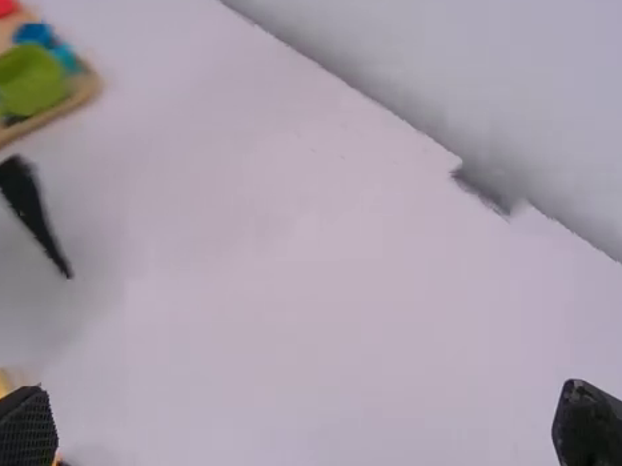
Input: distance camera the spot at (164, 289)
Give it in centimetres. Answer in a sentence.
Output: The distance between the lens and the spot at (164, 289) is 41 centimetres.
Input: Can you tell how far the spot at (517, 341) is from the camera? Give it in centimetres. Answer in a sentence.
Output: From where the picture was taken, the spot at (517, 341) is about 39 centimetres away.
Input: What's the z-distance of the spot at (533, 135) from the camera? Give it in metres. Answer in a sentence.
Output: The spot at (533, 135) lies at roughly 0.47 metres from the camera.
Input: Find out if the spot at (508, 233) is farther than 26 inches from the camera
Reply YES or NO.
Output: NO
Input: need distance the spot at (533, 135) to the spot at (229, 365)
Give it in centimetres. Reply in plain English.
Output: Straight-line distance, the spot at (533, 135) to the spot at (229, 365): 33 centimetres.
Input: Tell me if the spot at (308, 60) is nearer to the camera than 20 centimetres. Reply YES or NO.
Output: NO
